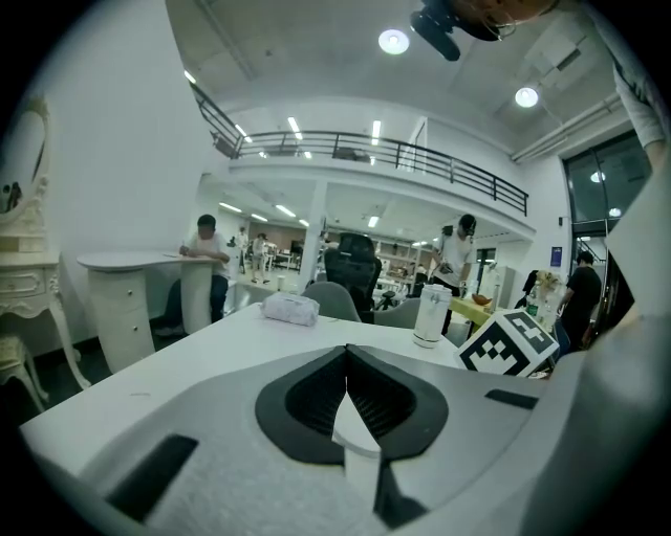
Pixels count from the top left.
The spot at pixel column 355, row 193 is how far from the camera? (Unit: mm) 3228 millimetres
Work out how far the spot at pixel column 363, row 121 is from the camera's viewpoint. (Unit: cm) 407.4 centimetres
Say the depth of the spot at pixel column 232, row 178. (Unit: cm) 296.4 centimetres
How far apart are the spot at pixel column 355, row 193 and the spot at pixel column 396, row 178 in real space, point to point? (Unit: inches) 35.9 inches
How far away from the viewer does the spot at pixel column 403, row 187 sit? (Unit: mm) 2749 millimetres
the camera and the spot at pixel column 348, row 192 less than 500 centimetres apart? yes
